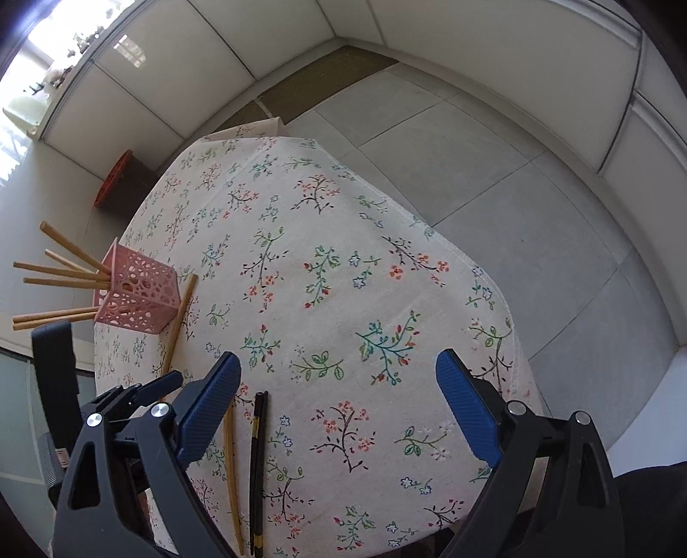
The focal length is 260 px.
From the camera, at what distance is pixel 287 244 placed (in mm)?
243

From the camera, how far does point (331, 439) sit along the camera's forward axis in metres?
0.176

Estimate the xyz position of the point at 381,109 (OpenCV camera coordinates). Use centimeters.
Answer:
(11.9, -48.8, 61.9)

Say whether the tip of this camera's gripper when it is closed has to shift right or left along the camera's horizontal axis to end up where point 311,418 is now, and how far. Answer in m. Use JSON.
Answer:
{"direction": "left", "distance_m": 0.023}

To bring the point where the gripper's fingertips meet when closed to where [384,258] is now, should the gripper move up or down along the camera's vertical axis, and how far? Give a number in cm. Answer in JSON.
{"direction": "up", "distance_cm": 5.6}

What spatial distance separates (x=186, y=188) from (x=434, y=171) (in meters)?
0.483

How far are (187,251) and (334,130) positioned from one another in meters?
0.554

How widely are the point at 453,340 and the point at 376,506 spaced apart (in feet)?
0.458

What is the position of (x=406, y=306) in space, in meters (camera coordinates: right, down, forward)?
(0.048, 0.016, 0.186)

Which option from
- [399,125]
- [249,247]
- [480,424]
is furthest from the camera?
[399,125]

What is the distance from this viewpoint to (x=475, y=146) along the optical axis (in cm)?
48.2

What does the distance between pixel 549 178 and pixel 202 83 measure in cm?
120.2

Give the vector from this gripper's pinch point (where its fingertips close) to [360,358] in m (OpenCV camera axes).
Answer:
(0.014, 0.018, 0.058)

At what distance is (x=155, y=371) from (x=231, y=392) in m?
0.278

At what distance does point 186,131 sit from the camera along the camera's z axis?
2.859 ft

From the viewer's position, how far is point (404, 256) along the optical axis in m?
0.205

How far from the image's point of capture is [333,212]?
0.236 meters

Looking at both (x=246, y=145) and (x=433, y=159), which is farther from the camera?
(x=433, y=159)

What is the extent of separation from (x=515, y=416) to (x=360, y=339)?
13.6 centimetres

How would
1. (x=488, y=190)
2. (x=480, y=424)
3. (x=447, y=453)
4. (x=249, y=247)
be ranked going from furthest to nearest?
(x=488, y=190) → (x=249, y=247) → (x=447, y=453) → (x=480, y=424)

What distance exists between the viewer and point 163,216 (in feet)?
1.204

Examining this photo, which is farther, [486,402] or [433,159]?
[433,159]

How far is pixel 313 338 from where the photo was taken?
8.11 inches

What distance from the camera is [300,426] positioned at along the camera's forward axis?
0.188m

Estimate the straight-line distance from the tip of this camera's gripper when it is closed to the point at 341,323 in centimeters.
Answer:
7.2

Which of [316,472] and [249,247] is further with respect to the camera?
[249,247]

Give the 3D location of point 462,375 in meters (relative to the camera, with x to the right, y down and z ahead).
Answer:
(0.046, 0.034, 0.087)
